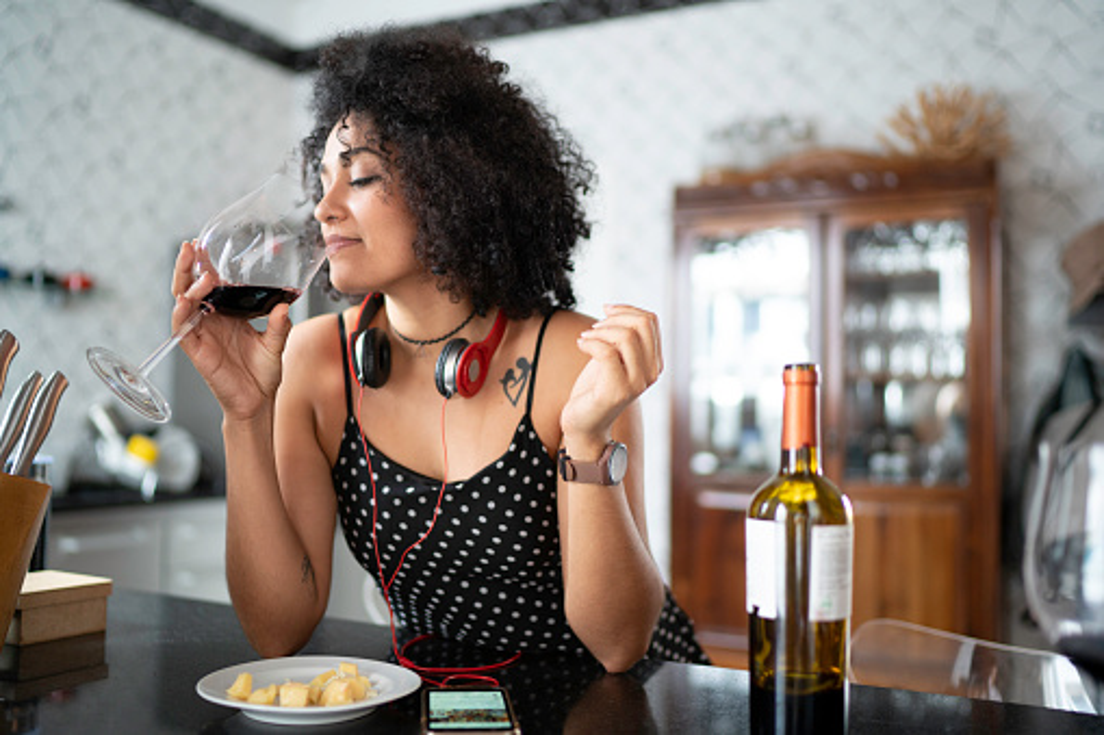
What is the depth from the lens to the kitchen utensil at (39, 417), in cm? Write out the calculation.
Opposite edges: (59, 371), (17, 476)
Real span across the view ≈ 10.9 cm
Span in the image = √((59 - 17)² + (476 - 371)²) = 113 px
Focal length ≈ 930 px
Depth = focal length · real span / span in the image = 930 · 10.9 / 113 = 89.7 cm
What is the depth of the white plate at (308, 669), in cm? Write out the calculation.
Opposite edges: (194, 689), (419, 689)
Real span across the view ≈ 20.5 cm
Span in the image = 419 - 194 = 225 px
Depth = focal length · real span / span in the image = 930 · 20.5 / 225 = 84.7 cm
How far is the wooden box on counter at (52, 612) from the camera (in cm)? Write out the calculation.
Opposite edges: (15, 609), (106, 609)
Real span across the view ≈ 10.7 cm
Span in the image = 106 - 15 = 91 px
Depth = focal length · real span / span in the image = 930 · 10.7 / 91 = 109.4 cm
